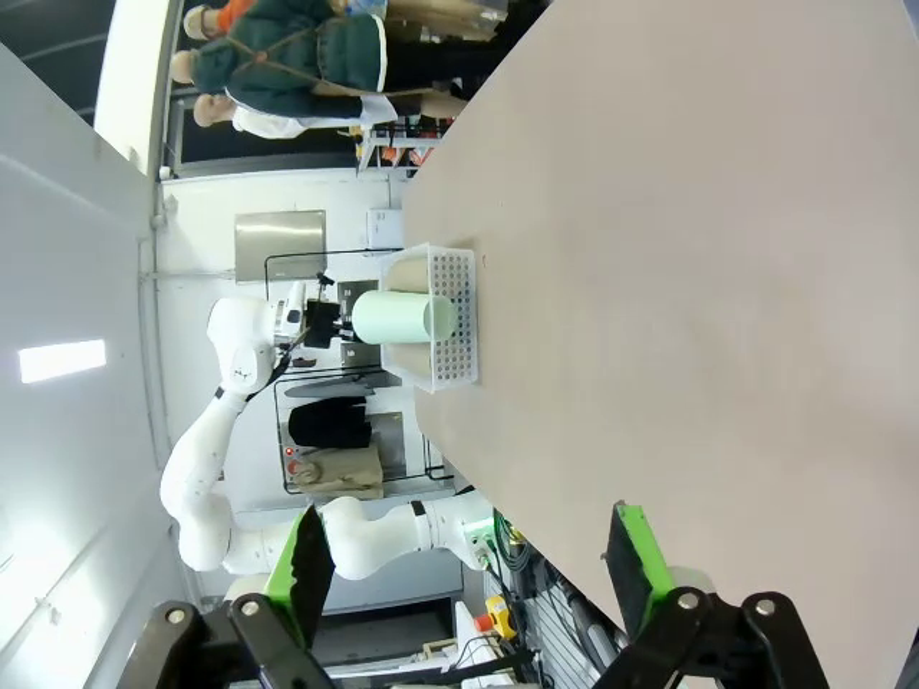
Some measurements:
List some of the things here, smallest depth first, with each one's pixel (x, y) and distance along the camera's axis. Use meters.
- light green cylinder: [378, 316], 0.748 m
- white plastic basket: [453, 362], 0.750 m
- mannequin: [280, 58], 1.670 m
- mannequin: [208, 109], 2.103 m
- metal clothes rack: [432, 471], 4.456 m

